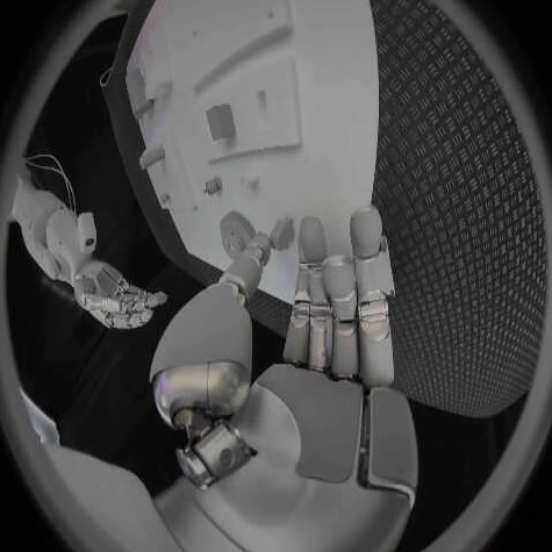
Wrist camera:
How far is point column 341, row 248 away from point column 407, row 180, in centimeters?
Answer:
The distance is about 7.0 cm.
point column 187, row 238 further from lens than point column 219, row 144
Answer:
Yes.
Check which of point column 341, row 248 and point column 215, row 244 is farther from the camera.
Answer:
Point column 215, row 244, I'd say.
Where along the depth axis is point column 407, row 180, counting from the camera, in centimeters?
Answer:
It's 7.6 cm away.
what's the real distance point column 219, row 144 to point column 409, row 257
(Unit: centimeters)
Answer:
Estimated: 18.9 cm.
